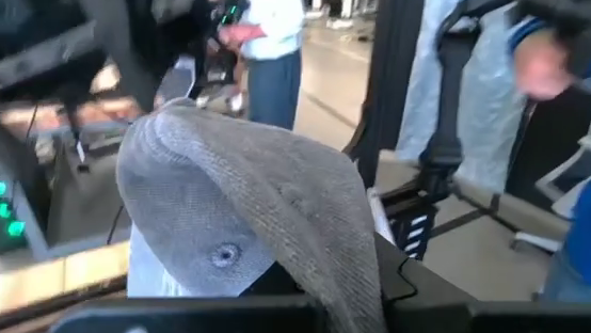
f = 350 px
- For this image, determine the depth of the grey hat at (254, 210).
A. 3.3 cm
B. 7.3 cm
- B. 7.3 cm
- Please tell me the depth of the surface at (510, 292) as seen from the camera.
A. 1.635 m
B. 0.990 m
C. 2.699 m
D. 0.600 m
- A. 1.635 m
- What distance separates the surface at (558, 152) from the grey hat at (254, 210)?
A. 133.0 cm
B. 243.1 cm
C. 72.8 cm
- B. 243.1 cm
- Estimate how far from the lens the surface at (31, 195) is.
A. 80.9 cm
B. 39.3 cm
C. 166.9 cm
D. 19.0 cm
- C. 166.9 cm
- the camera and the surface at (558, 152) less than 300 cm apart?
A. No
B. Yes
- B. Yes
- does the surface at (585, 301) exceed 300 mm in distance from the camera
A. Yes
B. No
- A. Yes
